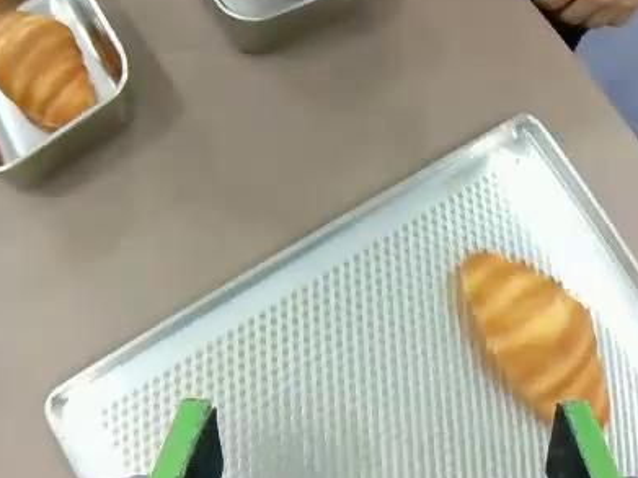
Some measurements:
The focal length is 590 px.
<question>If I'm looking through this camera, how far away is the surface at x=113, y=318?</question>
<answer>That's 37.5 cm.</answer>
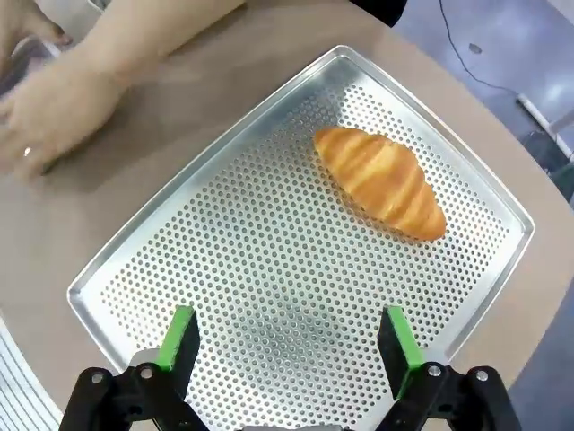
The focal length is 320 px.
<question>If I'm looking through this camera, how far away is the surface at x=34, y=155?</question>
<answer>That's 23.5 cm.</answer>
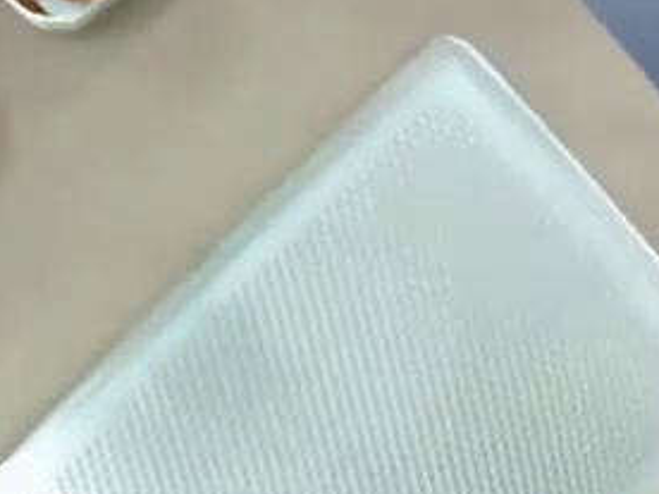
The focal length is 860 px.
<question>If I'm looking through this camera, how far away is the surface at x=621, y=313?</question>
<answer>That's 51.6 cm.</answer>
